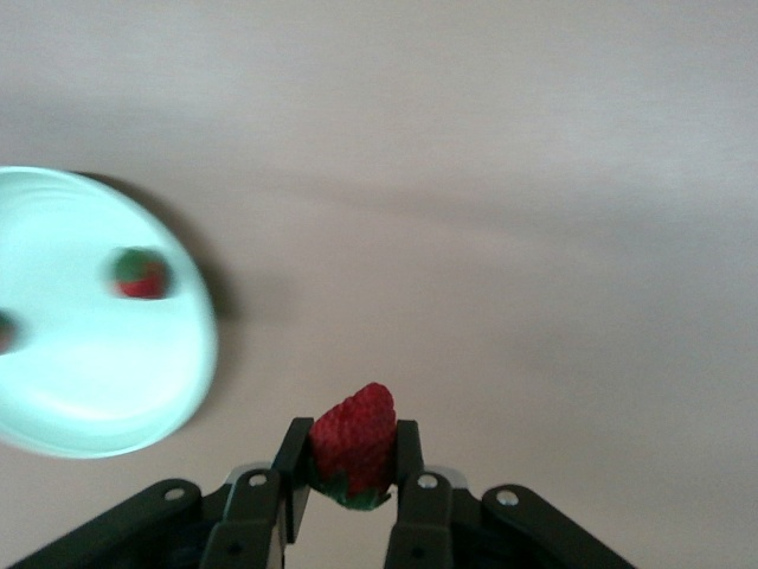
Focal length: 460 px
<question>What's the actual width across the bumpy red strawberry?
A) 0.026m
B) 0.014m</question>
<answer>A)</answer>
<question>distance camera the bumpy red strawberry
A) 0.136m
B) 0.255m
C) 0.073m</question>
<answer>A)</answer>
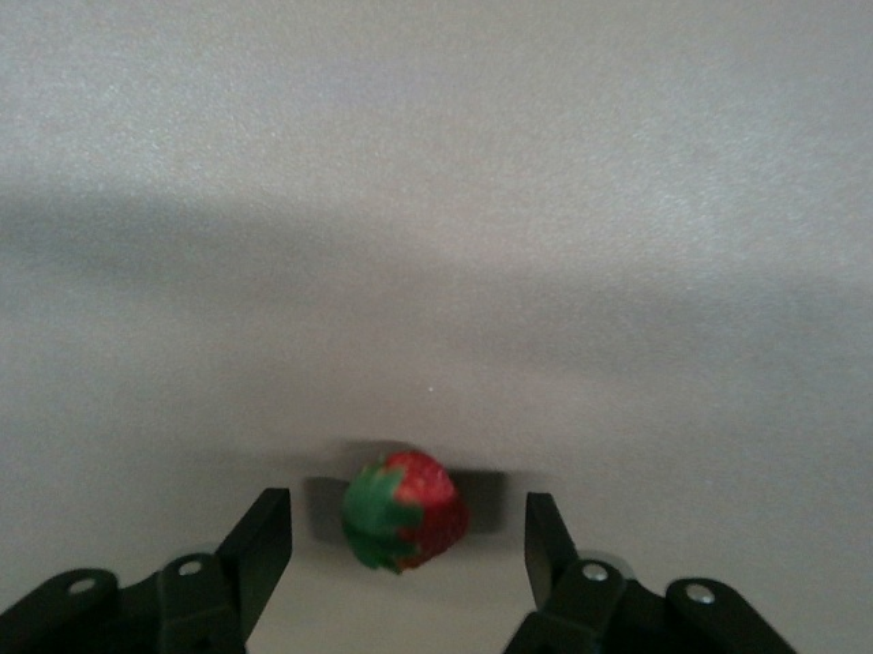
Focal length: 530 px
<question>What's the actual width across the strawberry?
A) 0.049m
B) 0.074m
C) 0.022m
D) 0.033m</question>
<answer>D)</answer>
<question>distance camera the strawberry
A) 0.286m
B) 0.139m</question>
<answer>B)</answer>
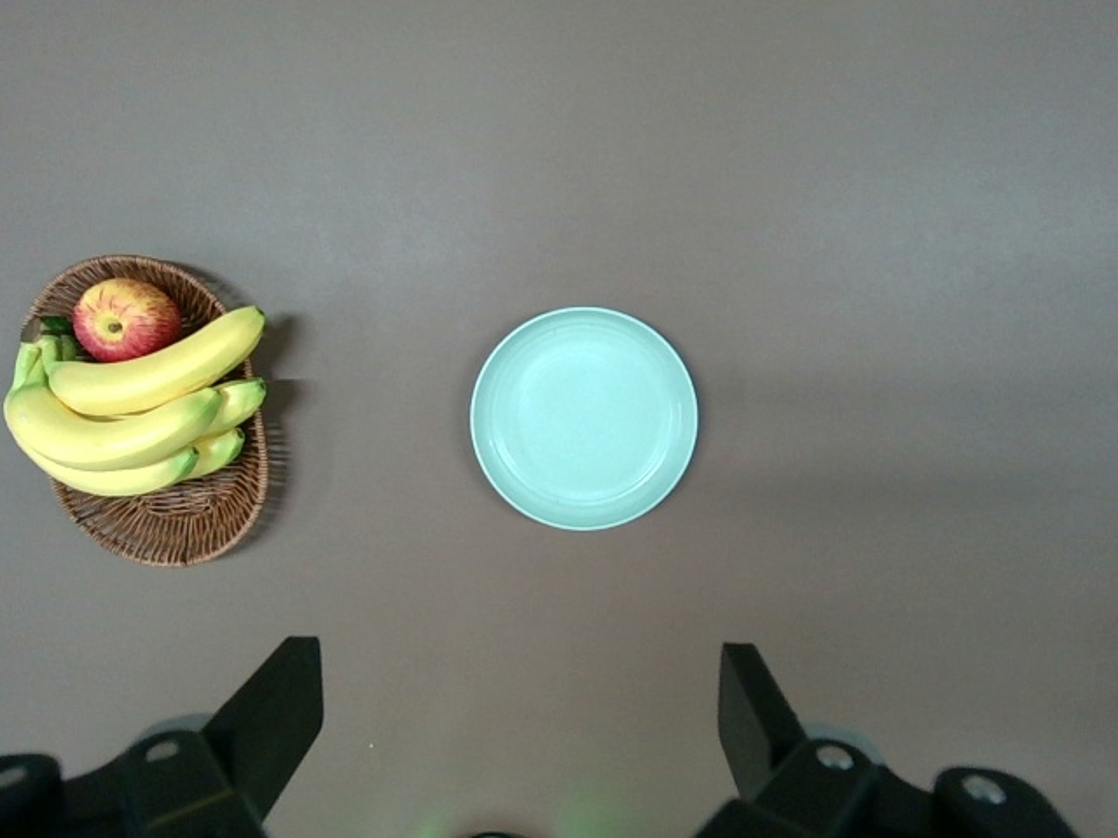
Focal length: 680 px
<question>What's the actual width across the mint-green plate?
A) 0.200m
B) 0.474m
C) 0.308m</question>
<answer>A)</answer>
<question>distance camera the red-yellow apple
A) 0.268m
B) 0.133m
C) 0.541m
D) 1.091m</question>
<answer>C)</answer>
